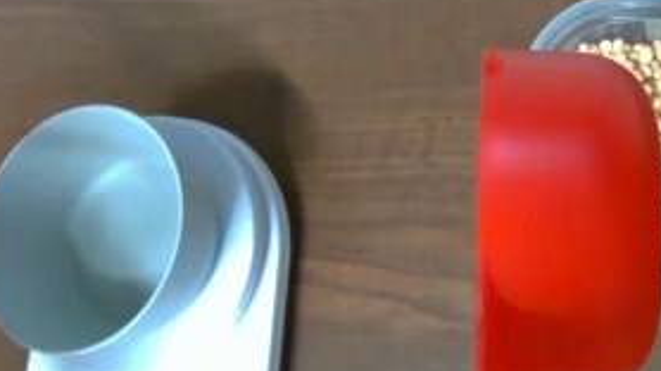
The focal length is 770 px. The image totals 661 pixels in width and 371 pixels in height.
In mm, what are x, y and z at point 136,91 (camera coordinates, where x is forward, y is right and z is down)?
(506, -114, -57)

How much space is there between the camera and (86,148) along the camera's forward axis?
42.4 cm

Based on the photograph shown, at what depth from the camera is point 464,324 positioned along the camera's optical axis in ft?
1.233

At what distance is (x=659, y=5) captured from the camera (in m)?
0.301

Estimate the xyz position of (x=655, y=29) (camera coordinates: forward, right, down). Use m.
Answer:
(0.310, 0.136, -0.066)

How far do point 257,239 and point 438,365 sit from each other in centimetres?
11.1

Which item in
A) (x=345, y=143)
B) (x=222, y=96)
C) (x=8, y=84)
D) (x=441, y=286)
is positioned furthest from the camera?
(x=8, y=84)

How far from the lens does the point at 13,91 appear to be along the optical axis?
55.2cm

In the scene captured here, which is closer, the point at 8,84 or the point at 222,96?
the point at 222,96

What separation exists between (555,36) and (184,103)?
0.247m

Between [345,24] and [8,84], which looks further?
[8,84]

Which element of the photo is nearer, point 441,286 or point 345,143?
point 441,286

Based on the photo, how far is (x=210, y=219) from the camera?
38.6 cm

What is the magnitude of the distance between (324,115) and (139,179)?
10.3cm

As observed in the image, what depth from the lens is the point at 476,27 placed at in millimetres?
413

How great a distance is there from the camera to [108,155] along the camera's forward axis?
42.8cm

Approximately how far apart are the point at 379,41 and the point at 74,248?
7.79 inches

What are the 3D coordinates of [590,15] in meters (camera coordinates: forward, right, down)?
(0.311, 0.108, -0.071)

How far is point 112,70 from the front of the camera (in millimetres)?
519

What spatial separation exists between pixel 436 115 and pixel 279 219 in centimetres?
9.9

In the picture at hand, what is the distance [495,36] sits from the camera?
407 mm

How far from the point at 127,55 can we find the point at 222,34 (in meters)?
0.068

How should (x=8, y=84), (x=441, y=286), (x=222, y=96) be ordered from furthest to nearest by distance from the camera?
(x=8, y=84), (x=222, y=96), (x=441, y=286)
